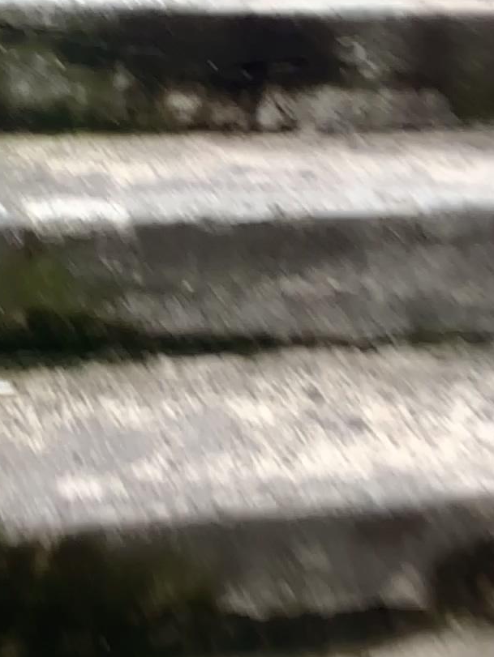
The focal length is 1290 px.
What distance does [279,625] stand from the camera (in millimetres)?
1218

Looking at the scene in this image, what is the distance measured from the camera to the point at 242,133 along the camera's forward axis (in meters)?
1.60

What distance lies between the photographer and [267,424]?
1299 mm

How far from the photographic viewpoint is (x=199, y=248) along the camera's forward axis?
4.52ft

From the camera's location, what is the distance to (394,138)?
1.64 meters

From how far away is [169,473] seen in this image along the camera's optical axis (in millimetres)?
1182

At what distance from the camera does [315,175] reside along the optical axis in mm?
1474

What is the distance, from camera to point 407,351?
1466 millimetres

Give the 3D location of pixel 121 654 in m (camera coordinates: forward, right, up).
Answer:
(1.17, -0.11, -0.29)

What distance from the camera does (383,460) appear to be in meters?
1.26
